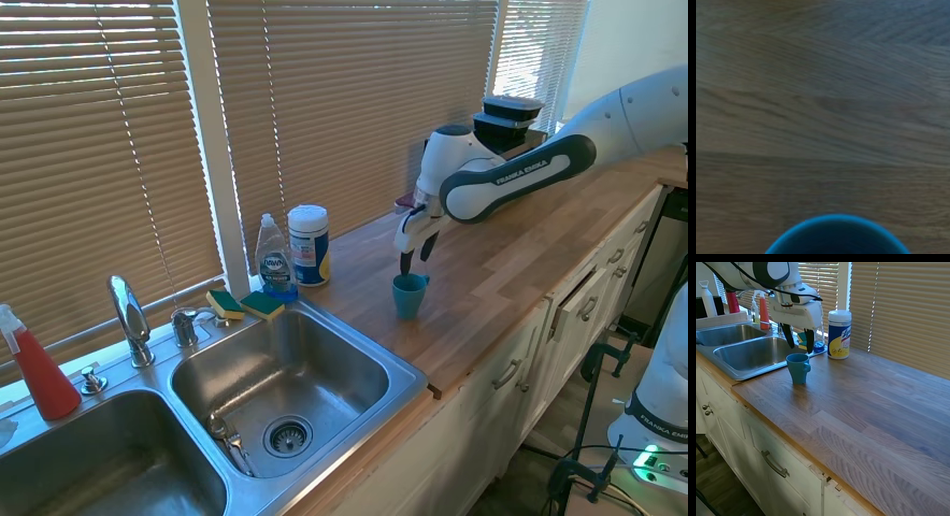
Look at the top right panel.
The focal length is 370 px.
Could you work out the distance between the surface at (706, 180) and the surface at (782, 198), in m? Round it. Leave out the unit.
0.07

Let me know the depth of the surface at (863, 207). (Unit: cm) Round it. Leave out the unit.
31

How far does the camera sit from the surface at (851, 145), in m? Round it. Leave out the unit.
0.32

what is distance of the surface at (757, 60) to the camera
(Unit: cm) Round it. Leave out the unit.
35

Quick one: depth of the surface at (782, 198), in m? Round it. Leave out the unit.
0.31

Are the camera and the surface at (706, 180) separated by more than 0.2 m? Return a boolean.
true

